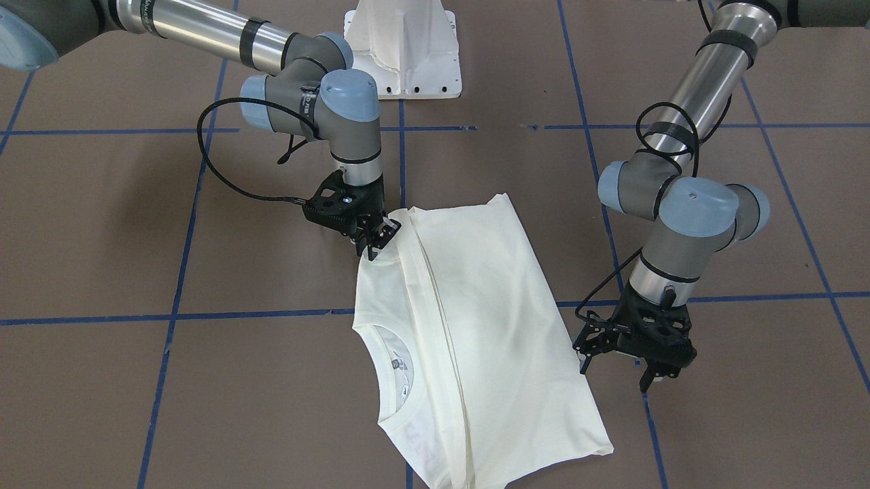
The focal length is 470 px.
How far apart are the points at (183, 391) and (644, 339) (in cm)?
69.6
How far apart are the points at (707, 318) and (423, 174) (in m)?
0.60
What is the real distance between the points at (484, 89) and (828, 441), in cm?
91.1
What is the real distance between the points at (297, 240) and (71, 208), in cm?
43.3
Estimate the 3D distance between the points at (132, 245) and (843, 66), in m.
1.62
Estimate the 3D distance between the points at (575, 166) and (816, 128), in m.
0.58
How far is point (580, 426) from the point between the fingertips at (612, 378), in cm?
10.2
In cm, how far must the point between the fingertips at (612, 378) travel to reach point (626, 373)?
11.0
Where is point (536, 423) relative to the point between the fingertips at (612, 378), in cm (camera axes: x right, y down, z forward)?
-11.0, 7.6, 2.1
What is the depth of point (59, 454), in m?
0.72
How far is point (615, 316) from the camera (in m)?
0.65
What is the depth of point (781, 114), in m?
1.07
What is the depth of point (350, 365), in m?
0.79
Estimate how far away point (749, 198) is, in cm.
59.7
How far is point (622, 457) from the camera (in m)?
0.74
